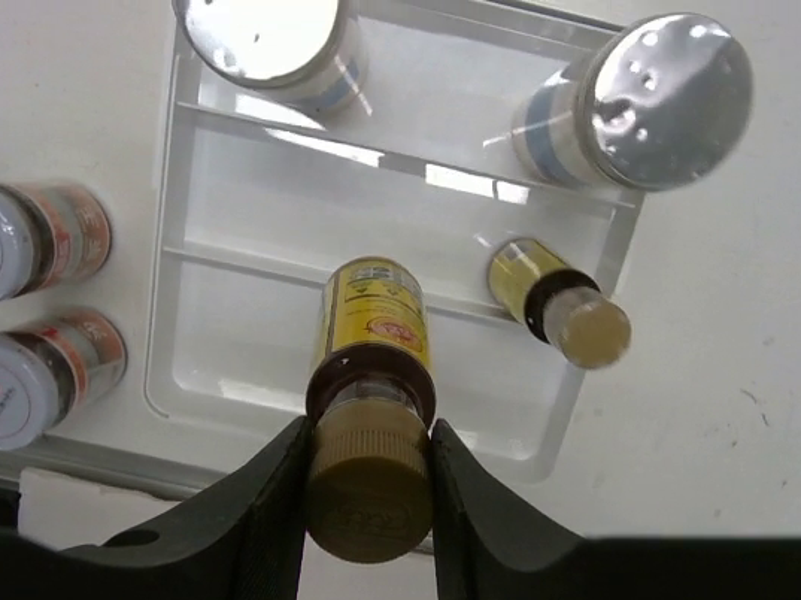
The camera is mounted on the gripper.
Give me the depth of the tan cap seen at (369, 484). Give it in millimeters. 122 mm.
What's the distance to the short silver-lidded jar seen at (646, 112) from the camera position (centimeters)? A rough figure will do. 20 cm.
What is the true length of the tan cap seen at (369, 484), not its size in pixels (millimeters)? 37 mm.
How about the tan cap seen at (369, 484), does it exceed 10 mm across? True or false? True.
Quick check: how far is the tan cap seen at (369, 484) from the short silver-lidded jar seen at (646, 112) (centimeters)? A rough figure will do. 17 cm.
